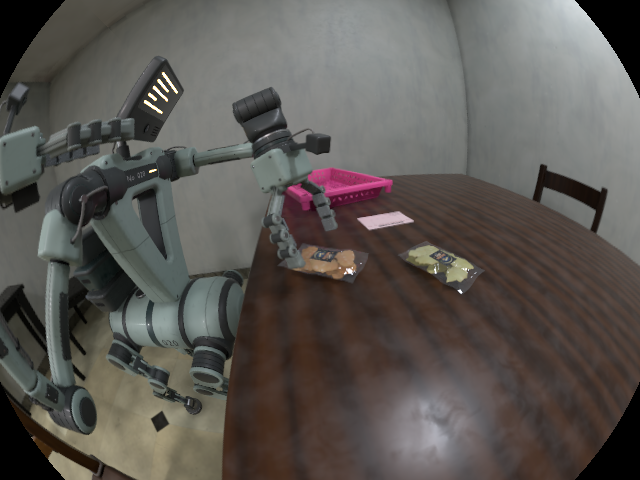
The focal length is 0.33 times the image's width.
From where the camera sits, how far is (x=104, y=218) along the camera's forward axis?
27.2 cm

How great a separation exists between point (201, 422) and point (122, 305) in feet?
2.121

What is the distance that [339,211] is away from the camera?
0.596 metres

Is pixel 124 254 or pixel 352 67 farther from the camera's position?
pixel 352 67

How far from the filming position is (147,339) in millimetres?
443

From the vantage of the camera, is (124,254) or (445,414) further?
(124,254)

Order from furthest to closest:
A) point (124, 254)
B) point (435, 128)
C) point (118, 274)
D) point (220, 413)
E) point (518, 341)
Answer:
point (435, 128)
point (220, 413)
point (118, 274)
point (124, 254)
point (518, 341)

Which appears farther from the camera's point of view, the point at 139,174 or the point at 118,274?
the point at 118,274

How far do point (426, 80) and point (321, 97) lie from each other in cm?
84.5

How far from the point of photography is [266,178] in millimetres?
274

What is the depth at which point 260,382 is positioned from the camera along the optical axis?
17.6 centimetres

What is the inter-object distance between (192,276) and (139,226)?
1.409m

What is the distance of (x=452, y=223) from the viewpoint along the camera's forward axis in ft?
1.501

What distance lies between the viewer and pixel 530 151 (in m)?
0.790

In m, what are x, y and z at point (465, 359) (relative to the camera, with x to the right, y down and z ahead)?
(0.156, 0.128, 0.163)

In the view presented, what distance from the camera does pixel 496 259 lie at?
0.993 feet

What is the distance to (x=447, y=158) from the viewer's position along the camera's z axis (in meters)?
1.429

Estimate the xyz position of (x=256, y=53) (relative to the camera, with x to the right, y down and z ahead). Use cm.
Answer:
(-40.8, -119.9, 93.7)

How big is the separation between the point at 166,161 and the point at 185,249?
1.213 m

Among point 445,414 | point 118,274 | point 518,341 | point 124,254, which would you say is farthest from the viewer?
point 118,274

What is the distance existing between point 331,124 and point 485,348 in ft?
4.548

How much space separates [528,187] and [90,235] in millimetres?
2152

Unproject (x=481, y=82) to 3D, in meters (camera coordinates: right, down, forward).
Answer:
(1.256, -1.225, 0.962)
